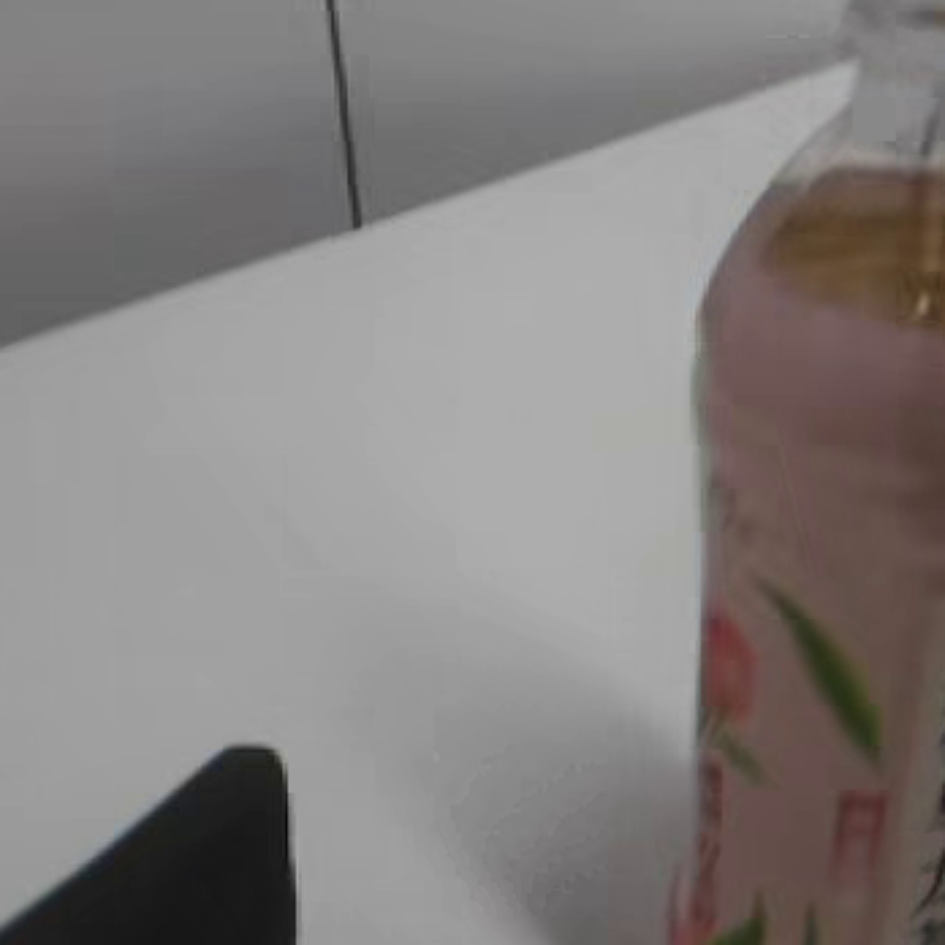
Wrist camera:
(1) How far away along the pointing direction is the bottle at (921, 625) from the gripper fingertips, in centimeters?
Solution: 6.8 cm or so.
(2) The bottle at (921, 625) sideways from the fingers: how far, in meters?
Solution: Best guess: 0.037 m right.
